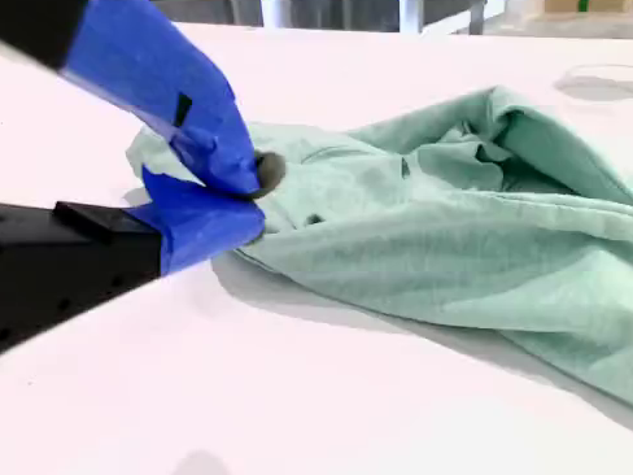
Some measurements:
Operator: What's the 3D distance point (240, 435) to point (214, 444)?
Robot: Straight line: 0.6 centimeters.
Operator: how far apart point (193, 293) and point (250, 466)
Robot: My estimate is 7.2 centimeters.
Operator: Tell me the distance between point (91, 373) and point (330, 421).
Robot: About 6.8 centimeters.
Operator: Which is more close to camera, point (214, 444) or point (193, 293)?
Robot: Closer: point (214, 444)
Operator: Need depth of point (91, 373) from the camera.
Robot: That's 15.4 centimeters.
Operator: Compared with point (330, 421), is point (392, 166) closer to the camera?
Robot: no
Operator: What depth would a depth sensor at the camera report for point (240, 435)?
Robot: Roughly 13.1 centimeters.
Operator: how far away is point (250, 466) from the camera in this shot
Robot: Close to 12.4 centimeters.
